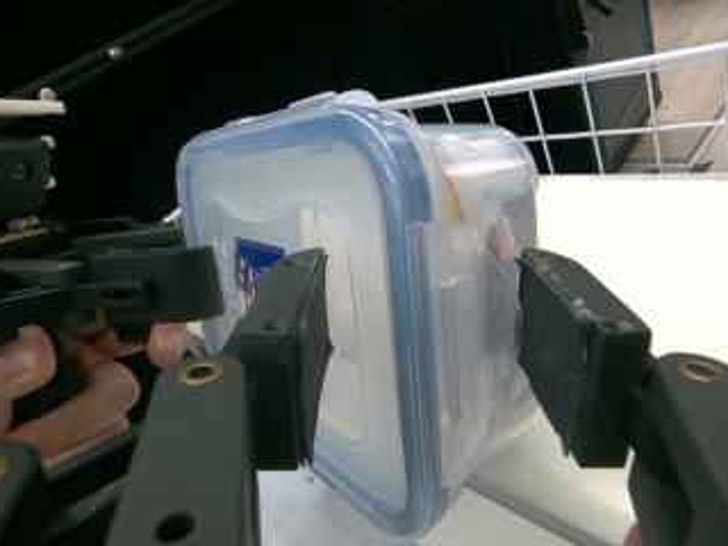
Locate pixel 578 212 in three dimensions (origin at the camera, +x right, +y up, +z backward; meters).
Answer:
(0.097, 0.027, -0.217)

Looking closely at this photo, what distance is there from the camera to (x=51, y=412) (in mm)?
207

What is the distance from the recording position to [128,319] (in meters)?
0.162

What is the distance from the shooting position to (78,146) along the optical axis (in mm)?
1002

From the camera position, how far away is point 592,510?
120 mm

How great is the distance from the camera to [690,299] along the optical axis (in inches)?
6.16

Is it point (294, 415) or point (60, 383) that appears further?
point (60, 383)

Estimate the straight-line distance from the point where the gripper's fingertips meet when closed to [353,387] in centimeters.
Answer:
2.9

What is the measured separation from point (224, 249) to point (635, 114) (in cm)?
197.7

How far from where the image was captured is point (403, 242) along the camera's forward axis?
87mm

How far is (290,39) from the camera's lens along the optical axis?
4.121ft

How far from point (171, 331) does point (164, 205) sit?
1008 mm

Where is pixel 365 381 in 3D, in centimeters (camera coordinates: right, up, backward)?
(0.0, -2.4, -11.1)

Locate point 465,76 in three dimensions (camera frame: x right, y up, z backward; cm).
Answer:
(28.2, 54.5, -135.1)

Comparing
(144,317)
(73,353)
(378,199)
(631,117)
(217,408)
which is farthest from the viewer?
(631,117)

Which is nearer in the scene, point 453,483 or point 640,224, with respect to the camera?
point 453,483

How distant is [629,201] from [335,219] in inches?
6.19

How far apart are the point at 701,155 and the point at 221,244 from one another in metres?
1.883

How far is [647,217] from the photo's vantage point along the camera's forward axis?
0.194 metres

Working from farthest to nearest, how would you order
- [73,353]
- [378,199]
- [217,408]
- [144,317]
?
[73,353]
[144,317]
[378,199]
[217,408]

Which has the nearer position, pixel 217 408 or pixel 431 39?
pixel 217 408

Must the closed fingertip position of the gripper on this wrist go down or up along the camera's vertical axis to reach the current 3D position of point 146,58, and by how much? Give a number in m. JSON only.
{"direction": "up", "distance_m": 0.451}

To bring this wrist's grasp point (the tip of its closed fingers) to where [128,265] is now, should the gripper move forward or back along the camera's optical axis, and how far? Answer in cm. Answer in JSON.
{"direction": "forward", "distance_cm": 4.4}

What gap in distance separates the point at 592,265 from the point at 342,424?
0.119 metres

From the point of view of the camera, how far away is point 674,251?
17.4 centimetres

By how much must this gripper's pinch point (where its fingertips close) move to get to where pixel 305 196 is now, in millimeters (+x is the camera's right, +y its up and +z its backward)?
(-30, 25, -9)

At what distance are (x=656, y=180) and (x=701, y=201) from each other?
2.6 centimetres
